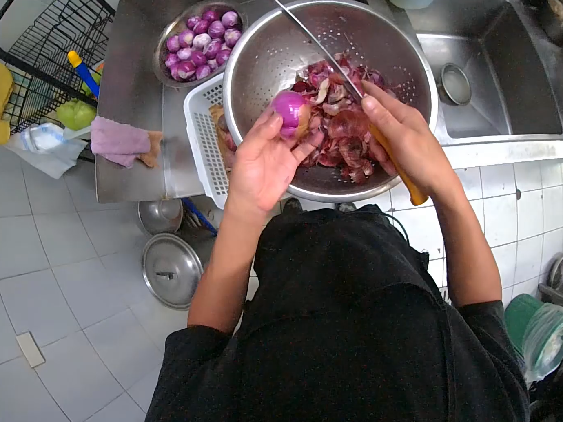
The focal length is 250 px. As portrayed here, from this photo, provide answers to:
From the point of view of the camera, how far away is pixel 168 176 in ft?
2.164

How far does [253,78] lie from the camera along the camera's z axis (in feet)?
1.251

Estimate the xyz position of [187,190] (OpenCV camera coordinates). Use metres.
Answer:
(-0.256, -0.055, 0.649)

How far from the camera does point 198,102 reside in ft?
1.747

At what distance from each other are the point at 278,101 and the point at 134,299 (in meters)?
1.144

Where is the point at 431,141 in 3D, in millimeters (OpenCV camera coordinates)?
(156, -70, 216)

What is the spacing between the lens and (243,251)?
1.065ft

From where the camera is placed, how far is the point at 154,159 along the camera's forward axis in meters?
0.598

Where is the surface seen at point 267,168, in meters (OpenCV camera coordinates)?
(-0.018, -0.054, 0.315)

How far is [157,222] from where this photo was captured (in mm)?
1296

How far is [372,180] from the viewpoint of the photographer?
0.381 meters

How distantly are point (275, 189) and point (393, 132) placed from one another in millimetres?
156

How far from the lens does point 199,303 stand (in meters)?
0.342

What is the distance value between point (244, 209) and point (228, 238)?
0.046 metres

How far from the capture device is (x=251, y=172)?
0.286 metres
